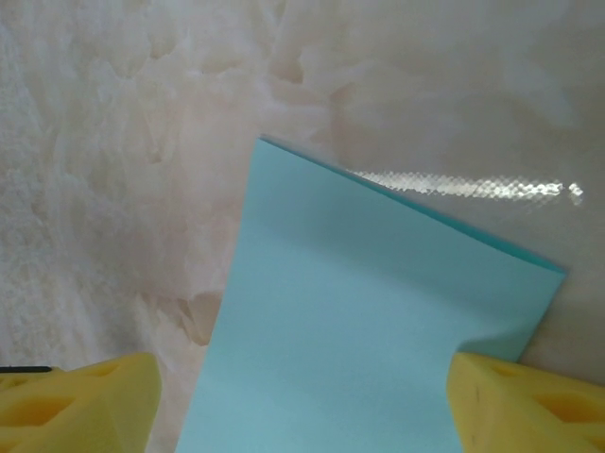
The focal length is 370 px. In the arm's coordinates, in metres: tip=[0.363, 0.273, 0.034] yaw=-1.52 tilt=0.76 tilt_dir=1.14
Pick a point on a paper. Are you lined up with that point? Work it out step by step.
Paper: pixel (355, 294)
Going straight down, the gripper lands at: (357, 338)
Offset right in the image ≈ 0.000 m
Offset up in the image ≈ 0.014 m
Image right, in the arm's axes = (cos(yaw), sin(yaw)) = (cos(-1.52), sin(-1.52)) = (0.051, -0.999)
Image up, in the arm's axes = (-sin(yaw), cos(yaw)) = (0.999, 0.051)
Move = offset right · image right + offset up · image up = 0.000 · (0.051, -0.999) + 0.014 · (0.999, 0.051) = (0.014, 0.001) m
New position = tip + move = (0.363, 0.273) + (0.014, 0.001) = (0.377, 0.274) m
Distance to move = √(0.014² + 0.001²) = 0.014 m
Lined up (within 0.02 m)? 0.014 < 0.02, so yes
